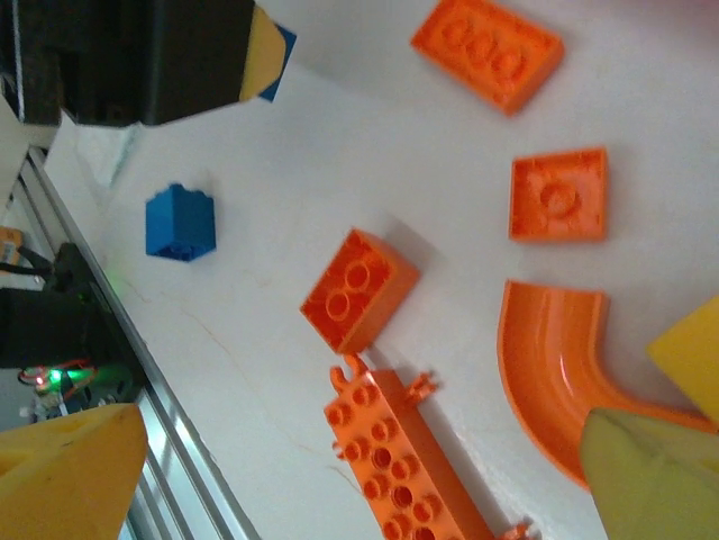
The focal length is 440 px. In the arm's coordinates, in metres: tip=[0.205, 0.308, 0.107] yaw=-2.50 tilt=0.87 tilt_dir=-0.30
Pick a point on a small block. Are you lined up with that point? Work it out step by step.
Small block: at (357, 288)
Where the gripper would land if it went straight down: (503, 397)
Gap right in the picture ≈ -0.055 m
Gap up in the picture ≈ 0.045 m
Picture right, in the arm's axes = (cos(yaw), sin(yaw)) = (cos(-2.50), sin(-2.50)) = (-0.801, -0.598)
Picture up, in the arm's axes = (-sin(yaw), cos(yaw)) = (0.598, -0.801)
Move = gap right * picture right + gap up * picture up = -0.055 * (-0.801, -0.598) + 0.045 * (0.598, -0.801) = (0.071, -0.003) m
New position = tip + move = (0.205, 0.308) + (0.071, -0.003) = (0.276, 0.305) m
Distance to move = sqrt(0.071^2 + (-0.003)^2) = 0.071 m
Lined up (within 0.02 m)? 0.071 >= 0.02, so no
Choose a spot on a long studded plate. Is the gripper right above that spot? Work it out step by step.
Long studded plate: at (404, 461)
Where the gripper would land if it went straight down: (503, 397)
Gap right in the picture ≈ -0.032 m
Gap up in the picture ≈ -0.023 m
Picture right, in the arm's axes = (cos(yaw), sin(yaw)) = (cos(-2.50), sin(-2.50)) = (-0.801, -0.598)
Picture up, in the arm's axes = (-sin(yaw), cos(yaw)) = (0.598, -0.801)
Move = gap right * picture right + gap up * picture up = -0.032 * (-0.801, -0.598) + (-0.023) * (0.598, -0.801) = (0.012, 0.038) m
New position = tip + move = (0.205, 0.308) + (0.012, 0.038) = (0.217, 0.346) m
Distance to move = sqrt(0.012^2 + 0.038^2) = 0.040 m
Lined up (within 0.02 m)? 0.040 >= 0.02, so no
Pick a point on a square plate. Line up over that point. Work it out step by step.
Square plate: at (558, 195)
Where the gripper would land if it went straight down: (503, 397)
Gap right in the picture ≈ 0.028 m
Gap up in the picture ≈ 0.074 m
Picture right, in the arm's axes = (cos(yaw), sin(yaw)) = (cos(-2.50), sin(-2.50)) = (-0.801, -0.598)
Picture up, in the arm's axes = (-sin(yaw), cos(yaw)) = (0.598, -0.801)
Move = gap right * picture right + gap up * picture up = 0.028 * (-0.801, -0.598) + 0.074 * (0.598, -0.801) = (0.022, -0.076) m
New position = tip + move = (0.205, 0.308) + (0.022, -0.076) = (0.227, 0.232) m
Distance to move = sqrt(0.022^2 + (-0.076)^2) = 0.079 m
Lined up before moving (within 0.02 m)? 0.079 >= 0.02, so no
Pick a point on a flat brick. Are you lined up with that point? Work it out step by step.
Flat brick: at (485, 51)
Where the gripper would land if it went straight down: (503, 397)
Gap right in the picture ≈ 0.006 m, after correcting for the viewing angle (in raw pixels, the point is left of the landing spot)
Gap up in the picture ≈ 0.142 m
Picture right, in the arm's axes = (cos(yaw), sin(yaw)) = (cos(-2.50), sin(-2.50)) = (-0.801, -0.598)
Picture up, in the arm's axes = (-sin(yaw), cos(yaw)) = (0.598, -0.801)
Move = gap right * picture right + gap up * picture up = 0.006 * (-0.801, -0.598) + 0.142 * (0.598, -0.801) = (0.080, -0.117) m
New position = tip + move = (0.205, 0.308) + (0.080, -0.117) = (0.285, 0.191) m
Distance to move = sqrt(0.080^2 + (-0.117)^2) = 0.142 m
Lined up (within 0.02 m)? 0.142 >= 0.02, so no
